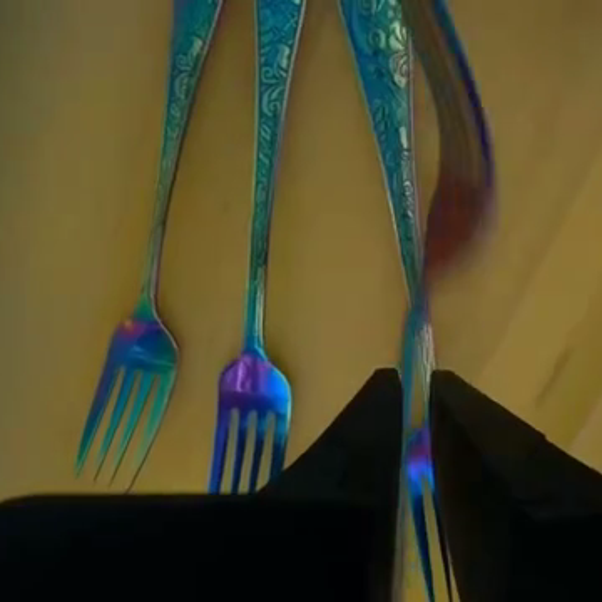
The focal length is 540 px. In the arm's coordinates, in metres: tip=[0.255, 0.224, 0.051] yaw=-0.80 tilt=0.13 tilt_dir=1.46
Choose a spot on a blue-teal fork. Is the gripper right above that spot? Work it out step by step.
Blue-teal fork: at (253, 385)
Spot straight below the gripper: (427, 318)
Error right in the picture ≈ -0.056 m
Error up in the picture ≈ -0.021 m
Picture right, in the arm's axes = (cos(yaw), sin(yaw)) = (cos(-0.80), sin(-0.80)) = (0.697, -0.717)
Picture up, in the arm's axes = (-sin(yaw), cos(yaw)) = (0.717, 0.697)
Move = error right * picture right + error up * picture up = -0.056 * (0.697, -0.717) + (-0.021) * (0.717, 0.697) = (-0.054, 0.026) m
Target = tip + move = (0.255, 0.224) + (-0.054, 0.026) = (0.201, 0.250) m
Distance to move = sqrt((-0.054)^2 + 0.026^2) = 0.060 m
Lined up (within 0.02 m)? 0.060 >= 0.02, so no
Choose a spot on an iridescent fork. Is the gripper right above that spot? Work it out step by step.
Iridescent fork: at (142, 352)
Spot straight below the gripper: (427, 318)
Error right in the picture ≈ -0.091 m
Error up in the picture ≈ -0.011 m
Picture right, in the arm's axes = (cos(yaw), sin(yaw)) = (cos(-0.80), sin(-0.80)) = (0.697, -0.717)
Picture up, in the arm's axes = (-sin(yaw), cos(yaw)) = (0.717, 0.697)
Move = error right * picture right + error up * picture up = -0.091 * (0.697, -0.717) + (-0.011) * (0.717, 0.697) = (-0.071, 0.058) m
Target = tip + move = (0.255, 0.224) + (-0.071, 0.058) = (0.184, 0.282) m
Distance to move = sqrt((-0.071)^2 + 0.058^2) = 0.092 m
Lined up (within 0.02 m)? 0.092 >= 0.02, so no
